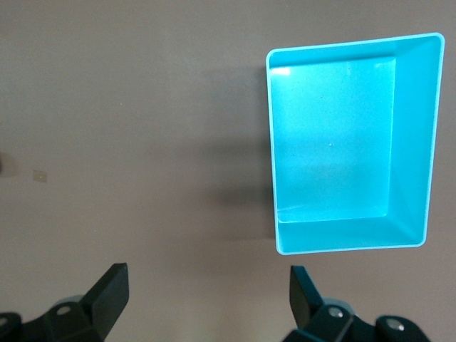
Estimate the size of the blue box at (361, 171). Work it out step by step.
True span ≈ 32.0 cm
Edge pixels: (354, 42), (366, 249)
Span in the image = √((366 - 354)² + (249 - 42)²) = 207 px
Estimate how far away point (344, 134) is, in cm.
50.2
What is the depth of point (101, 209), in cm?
56.1
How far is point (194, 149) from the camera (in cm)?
52.3
